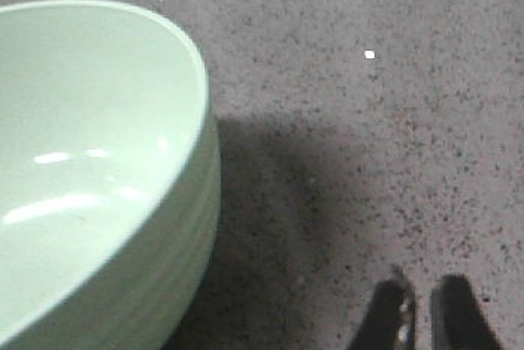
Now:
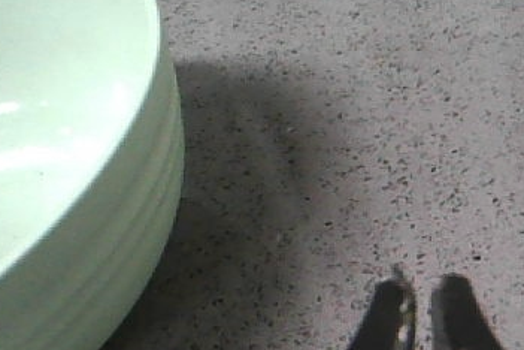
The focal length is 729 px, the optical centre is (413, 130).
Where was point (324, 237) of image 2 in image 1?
[344, 279]
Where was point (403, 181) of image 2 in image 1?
[418, 229]
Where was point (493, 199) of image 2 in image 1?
[501, 246]
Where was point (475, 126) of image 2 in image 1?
[485, 179]
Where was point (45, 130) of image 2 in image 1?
[88, 179]
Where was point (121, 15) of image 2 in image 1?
[168, 74]
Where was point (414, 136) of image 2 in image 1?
[428, 188]
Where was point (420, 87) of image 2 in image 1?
[434, 143]
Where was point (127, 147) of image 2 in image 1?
[178, 185]
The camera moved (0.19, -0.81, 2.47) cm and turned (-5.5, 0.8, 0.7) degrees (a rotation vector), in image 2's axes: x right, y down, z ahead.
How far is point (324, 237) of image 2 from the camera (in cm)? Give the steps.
In image 1: (344, 279)
Lens distortion: small
Without the rotation = (344, 279) rotated by (5.5, -0.8, -0.7) degrees = (336, 208)
Shift in y = 208 - 237 = -29 px
Pixels from centre = 208 - 130 = 78 px
Depth = (focal length * move down - pixels from centre * move ahead) / shift = (729 * (-0.81) - 78 * 2.47) / (-29) = (-590.49 - 192.66) / (-29) = -783.15 / (-29) = 27.0 cm
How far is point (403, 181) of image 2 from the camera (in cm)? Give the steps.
In image 1: (418, 229)
Lens distortion: small
Without the rotation = (418, 229) rotated by (5.5, -0.8, -0.7) degrees = (409, 158)
Shift in y = 158 - 181 = -23 px
Pixels from centre = 158 - 130 = 28 px
Depth = (focal length * move down - pixels from centre * move ahead) / shift = (729 * (-0.81) - 28 * 2.47) / (-23) = (-590.49 - 69.16) / (-23) = -659.65 / (-23) = 28.7 cm
